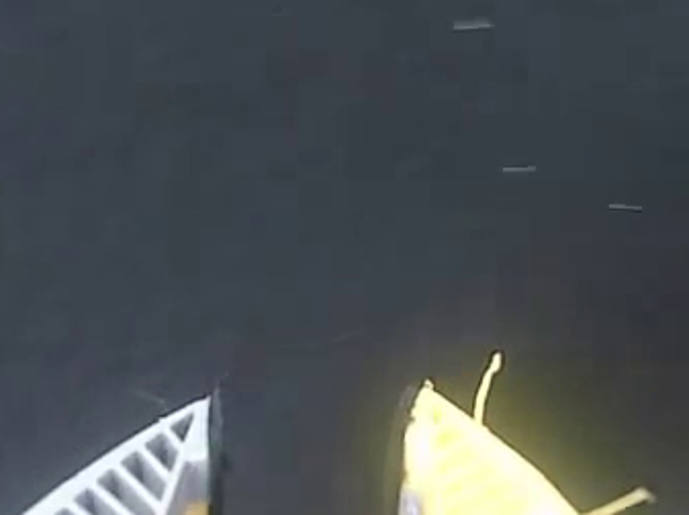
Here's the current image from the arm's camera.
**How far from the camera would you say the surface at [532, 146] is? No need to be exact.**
The camera is 235 millimeters from the surface at [532, 146].

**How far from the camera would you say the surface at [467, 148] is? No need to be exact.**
The camera is 233 millimeters from the surface at [467, 148].

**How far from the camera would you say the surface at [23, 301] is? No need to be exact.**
The camera is 205 millimeters from the surface at [23, 301].

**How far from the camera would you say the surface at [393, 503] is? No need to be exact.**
The camera is 195 millimeters from the surface at [393, 503].

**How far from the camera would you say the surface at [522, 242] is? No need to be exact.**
The camera is 224 millimeters from the surface at [522, 242].

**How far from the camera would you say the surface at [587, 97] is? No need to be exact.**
The camera is 243 millimeters from the surface at [587, 97].

